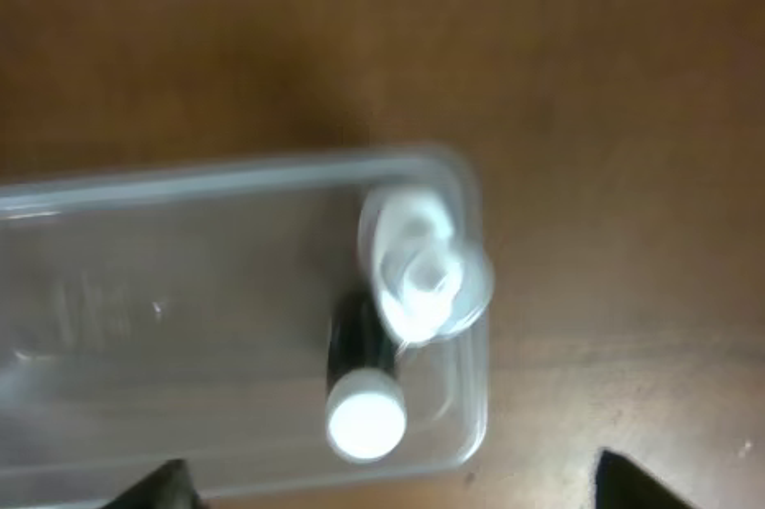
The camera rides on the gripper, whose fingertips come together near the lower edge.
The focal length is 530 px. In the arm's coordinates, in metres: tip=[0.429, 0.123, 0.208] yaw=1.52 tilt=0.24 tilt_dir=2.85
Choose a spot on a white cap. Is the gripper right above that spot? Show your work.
White cap: pixel (365, 403)
Where the gripper would land: (353, 281)
Gap right in the image ≈ 0.002 m
Gap up in the image ≈ -0.027 m
Image right, in the arm's axes = (cos(yaw), sin(yaw)) = (cos(1.52), sin(1.52)) = (0.051, 0.999)
Image up, in the arm's axes = (-sin(yaw), cos(yaw)) = (-0.999, 0.051)
Move = gap right × image right + gap up × image up = 0.002 × (0.051, 0.999) + (-0.027) × (-0.999, 0.051) = (0.027, 0.001) m
New position = tip + move = (0.429, 0.123) + (0.027, 0.001) = (0.456, 0.124) m
Length of the move = √(0.027² + 0.001²) = 0.027 m
Lined up (within 0.02 m)? 0.027 ≥ 0.02, so no
